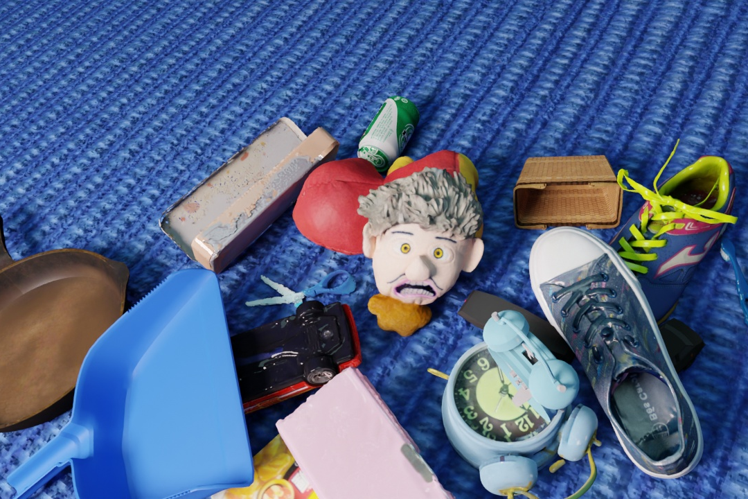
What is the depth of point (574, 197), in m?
0.672
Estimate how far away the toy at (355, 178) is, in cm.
71.7
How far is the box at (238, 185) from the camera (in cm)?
76.1
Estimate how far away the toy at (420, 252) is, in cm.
63.0
